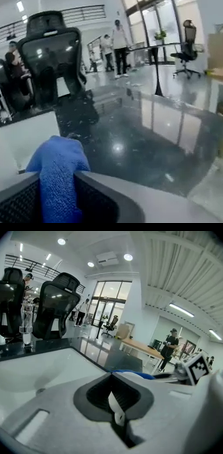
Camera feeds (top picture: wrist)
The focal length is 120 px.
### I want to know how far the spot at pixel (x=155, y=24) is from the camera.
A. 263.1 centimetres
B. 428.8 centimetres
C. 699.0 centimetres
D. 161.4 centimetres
B. 428.8 centimetres

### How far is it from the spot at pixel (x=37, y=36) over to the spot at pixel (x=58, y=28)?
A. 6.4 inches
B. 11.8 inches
A. 6.4 inches

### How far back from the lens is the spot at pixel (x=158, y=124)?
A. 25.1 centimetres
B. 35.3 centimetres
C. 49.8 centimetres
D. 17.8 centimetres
A. 25.1 centimetres

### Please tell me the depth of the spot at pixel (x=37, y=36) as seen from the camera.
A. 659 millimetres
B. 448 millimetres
A. 659 millimetres

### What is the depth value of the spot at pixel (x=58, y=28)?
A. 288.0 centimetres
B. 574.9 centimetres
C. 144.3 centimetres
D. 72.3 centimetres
D. 72.3 centimetres

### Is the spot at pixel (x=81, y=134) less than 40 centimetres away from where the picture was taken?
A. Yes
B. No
A. Yes

